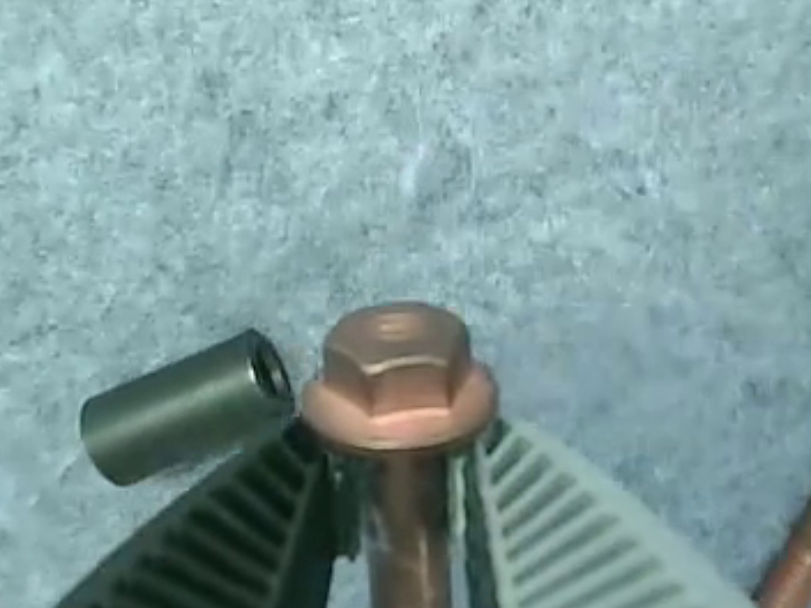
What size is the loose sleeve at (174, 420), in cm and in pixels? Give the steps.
True span ≈ 3.7 cm
Edges: (91, 457), (287, 372)
Apparent span = √((287 - 91)² + (457 - 372)²) = 214 px
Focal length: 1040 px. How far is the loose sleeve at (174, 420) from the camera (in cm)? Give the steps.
Depth = focal length · true span / apparent span = 1040 · 3.7 / 214 = 18.0 cm
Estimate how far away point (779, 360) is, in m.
0.189
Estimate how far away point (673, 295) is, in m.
0.186
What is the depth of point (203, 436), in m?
0.182
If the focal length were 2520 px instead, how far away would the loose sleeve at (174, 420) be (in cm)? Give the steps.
Depth = focal length · true span / apparent span = 2520 · 3.7 / 214 = 43.6 cm
